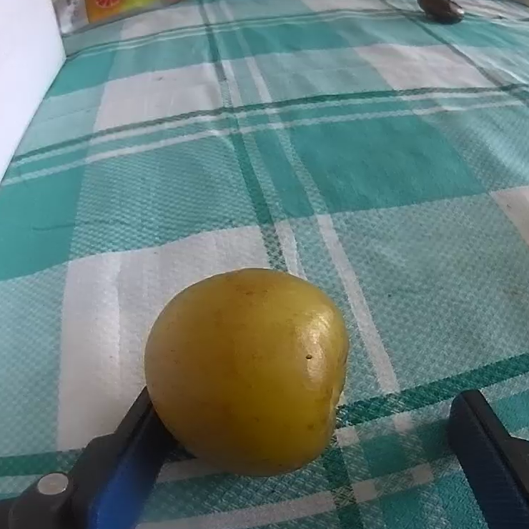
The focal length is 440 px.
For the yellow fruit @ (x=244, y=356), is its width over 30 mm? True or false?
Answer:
True.
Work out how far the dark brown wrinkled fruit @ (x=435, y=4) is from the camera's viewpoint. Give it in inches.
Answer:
13.1 in.
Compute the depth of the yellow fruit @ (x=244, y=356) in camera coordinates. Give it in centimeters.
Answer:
8.2 cm.
